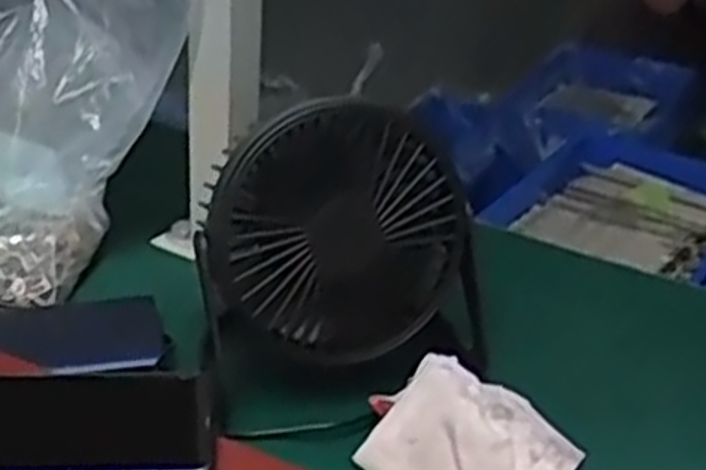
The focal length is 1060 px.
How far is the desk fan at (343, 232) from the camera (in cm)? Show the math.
Endpoints: (202, 232), (471, 232)
Physical size: about 13.4 cm
Size in the image = 471 - 202 = 269 px
Distance = focal length * physical size / size in the image = 1060 * 13.4 / 269 = 52.8 cm
